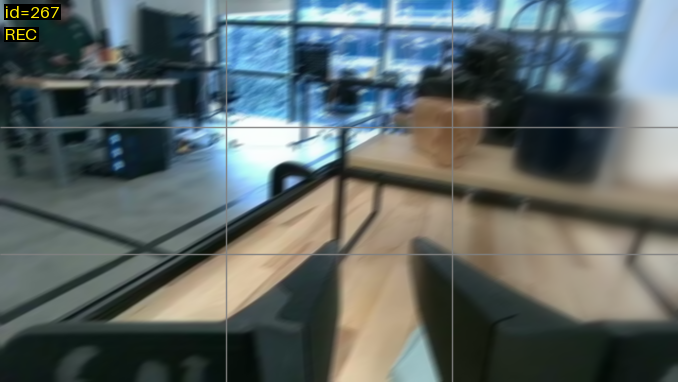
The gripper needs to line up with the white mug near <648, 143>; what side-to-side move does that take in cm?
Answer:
26.7 cm to the right
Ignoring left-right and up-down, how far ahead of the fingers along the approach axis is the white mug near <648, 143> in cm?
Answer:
21.0 cm
